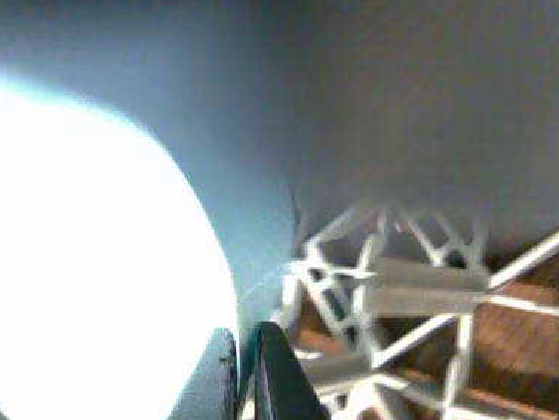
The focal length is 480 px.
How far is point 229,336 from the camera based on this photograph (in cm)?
8.6

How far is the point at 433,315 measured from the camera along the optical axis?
18.5 centimetres

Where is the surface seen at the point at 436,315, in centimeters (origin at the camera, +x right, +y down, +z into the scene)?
(5.7, 3.8, 18.2)

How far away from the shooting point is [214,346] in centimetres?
8.2

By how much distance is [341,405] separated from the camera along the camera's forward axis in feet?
0.65

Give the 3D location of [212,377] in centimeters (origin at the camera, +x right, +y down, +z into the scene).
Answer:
(-1.0, 2.5, 7.2)

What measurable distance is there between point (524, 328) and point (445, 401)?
3.7 cm

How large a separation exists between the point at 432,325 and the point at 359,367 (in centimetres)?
3.3

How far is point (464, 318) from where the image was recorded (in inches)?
7.04

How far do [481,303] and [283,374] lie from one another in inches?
5.03

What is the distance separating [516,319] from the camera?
0.17m

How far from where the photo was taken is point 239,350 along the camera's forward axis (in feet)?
0.27

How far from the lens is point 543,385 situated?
16.7cm

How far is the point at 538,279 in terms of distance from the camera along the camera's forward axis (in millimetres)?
171

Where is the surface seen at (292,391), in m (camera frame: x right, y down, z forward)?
(0.002, 0.025, 0.068)
